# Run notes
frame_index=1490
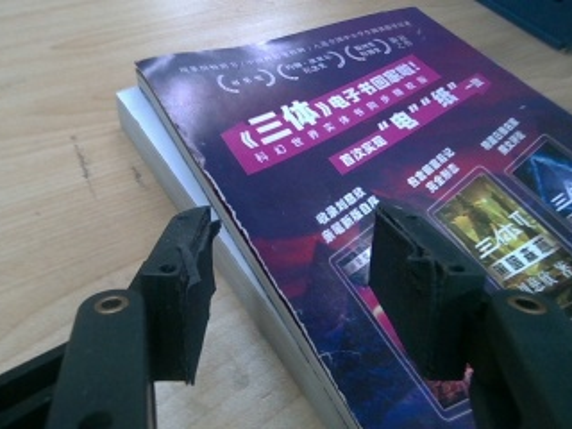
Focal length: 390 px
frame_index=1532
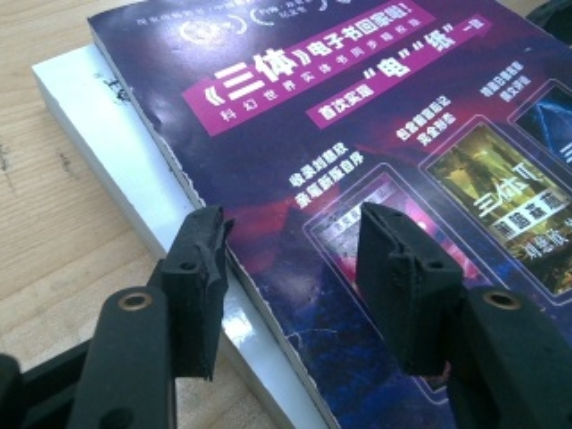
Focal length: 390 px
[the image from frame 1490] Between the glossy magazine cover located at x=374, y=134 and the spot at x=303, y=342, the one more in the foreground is the spot at x=303, y=342.
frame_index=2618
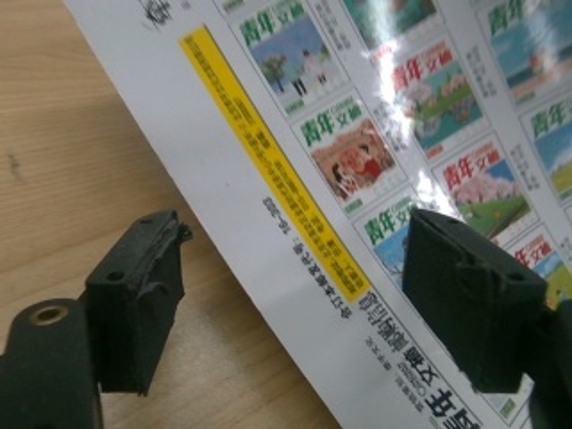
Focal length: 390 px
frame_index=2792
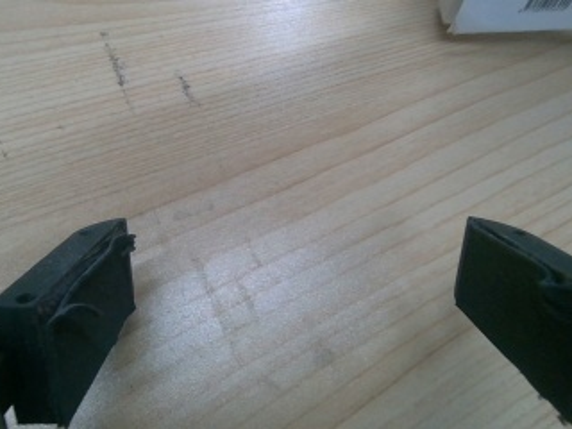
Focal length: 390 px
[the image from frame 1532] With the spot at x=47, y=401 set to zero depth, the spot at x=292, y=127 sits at 0.069 m.
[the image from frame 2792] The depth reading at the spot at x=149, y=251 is 0.111 m.
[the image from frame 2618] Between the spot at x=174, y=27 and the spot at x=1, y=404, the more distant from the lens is the spot at x=174, y=27.
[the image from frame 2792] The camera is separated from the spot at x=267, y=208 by 0.124 m.
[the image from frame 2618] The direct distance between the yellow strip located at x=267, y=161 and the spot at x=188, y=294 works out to 0.056 m.
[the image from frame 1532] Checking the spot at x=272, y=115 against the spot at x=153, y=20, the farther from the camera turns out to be the spot at x=153, y=20.
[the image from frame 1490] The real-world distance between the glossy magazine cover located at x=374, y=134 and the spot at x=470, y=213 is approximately 0.052 m.
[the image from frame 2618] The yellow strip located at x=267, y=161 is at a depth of 0.103 m.
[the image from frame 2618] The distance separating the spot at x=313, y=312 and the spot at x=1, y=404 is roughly 0.072 m.
